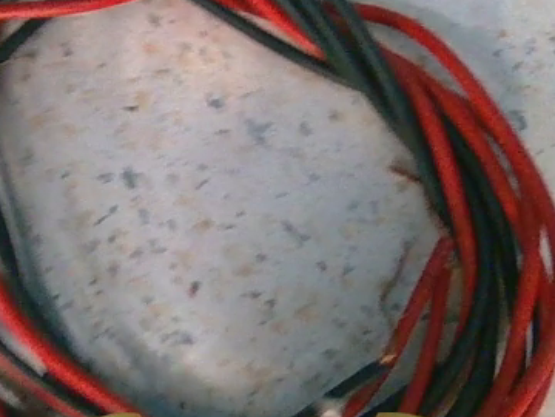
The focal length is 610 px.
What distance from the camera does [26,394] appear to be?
141 mm

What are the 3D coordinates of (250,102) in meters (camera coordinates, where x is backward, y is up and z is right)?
(-0.133, 0.023, -0.006)

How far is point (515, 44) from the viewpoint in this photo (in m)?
0.124

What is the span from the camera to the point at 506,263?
11.8 centimetres

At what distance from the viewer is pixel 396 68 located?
4.70 inches

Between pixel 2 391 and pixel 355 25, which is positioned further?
pixel 2 391

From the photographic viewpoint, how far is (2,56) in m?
0.139

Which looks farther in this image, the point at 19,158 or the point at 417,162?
the point at 19,158

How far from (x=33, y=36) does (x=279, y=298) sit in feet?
0.279

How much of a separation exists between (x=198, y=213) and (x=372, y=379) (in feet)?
0.169

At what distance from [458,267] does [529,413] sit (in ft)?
0.099

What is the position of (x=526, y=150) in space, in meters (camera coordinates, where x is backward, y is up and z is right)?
(-0.113, 0.011, 0.046)

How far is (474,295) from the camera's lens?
0.118 meters

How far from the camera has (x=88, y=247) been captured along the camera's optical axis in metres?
0.140

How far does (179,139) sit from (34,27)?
0.144 feet

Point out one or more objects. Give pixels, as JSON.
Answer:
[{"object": "cables", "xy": [477, 260]}]

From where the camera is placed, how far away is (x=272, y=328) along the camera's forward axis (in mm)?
133
